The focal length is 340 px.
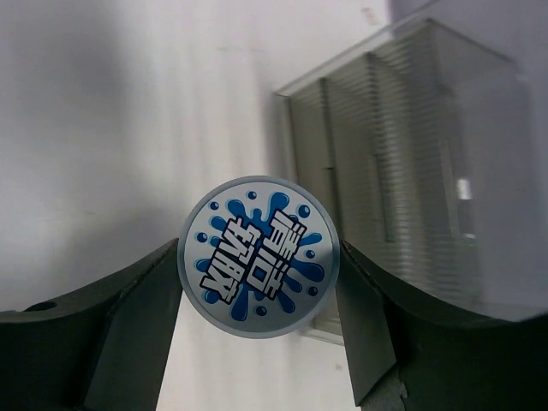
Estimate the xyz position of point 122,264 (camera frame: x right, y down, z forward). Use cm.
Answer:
(-10.8, 3.8, 23.7)

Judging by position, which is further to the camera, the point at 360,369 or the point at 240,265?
the point at 240,265

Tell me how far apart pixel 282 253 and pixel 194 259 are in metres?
0.033

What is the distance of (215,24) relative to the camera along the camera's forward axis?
0.309 m

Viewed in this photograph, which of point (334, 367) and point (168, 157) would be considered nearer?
point (168, 157)

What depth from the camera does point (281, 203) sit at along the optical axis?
0.127 metres

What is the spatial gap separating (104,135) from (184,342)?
0.166 metres

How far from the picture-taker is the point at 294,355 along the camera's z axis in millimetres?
327

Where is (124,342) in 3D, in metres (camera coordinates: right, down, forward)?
(-0.039, 0.034, 0.087)

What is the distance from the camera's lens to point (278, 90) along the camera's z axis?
352 millimetres

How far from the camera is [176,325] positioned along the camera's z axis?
25.7cm

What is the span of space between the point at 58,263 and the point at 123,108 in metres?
0.119

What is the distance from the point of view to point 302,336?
13.25 inches

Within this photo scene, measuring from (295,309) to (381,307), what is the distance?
47 millimetres

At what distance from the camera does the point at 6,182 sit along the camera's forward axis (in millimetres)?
200

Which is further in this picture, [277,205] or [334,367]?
[334,367]

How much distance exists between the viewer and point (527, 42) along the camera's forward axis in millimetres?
400
